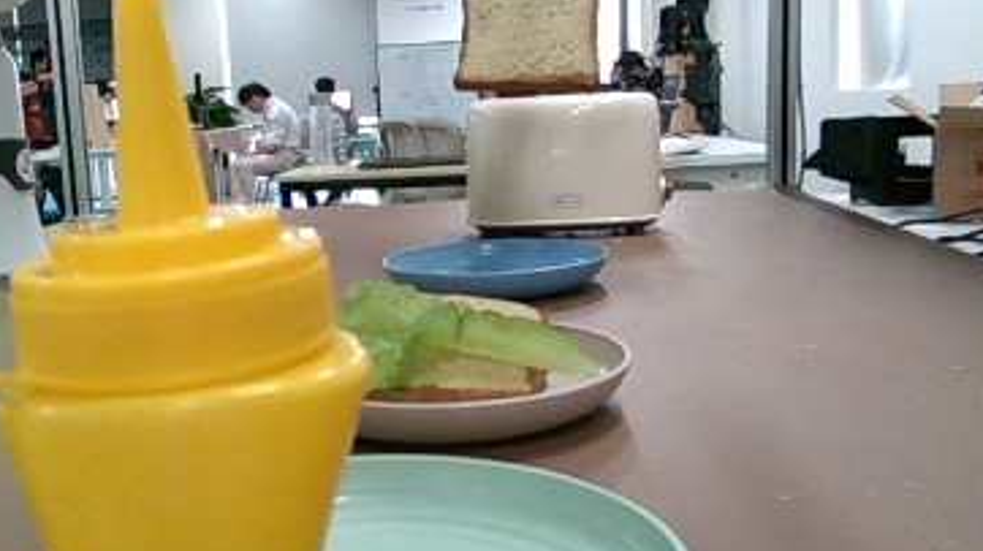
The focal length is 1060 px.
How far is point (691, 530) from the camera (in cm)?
39.3
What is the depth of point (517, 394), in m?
0.528
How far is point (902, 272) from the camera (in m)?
0.897
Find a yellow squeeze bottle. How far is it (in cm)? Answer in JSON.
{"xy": [177, 416], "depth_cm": 10.8}
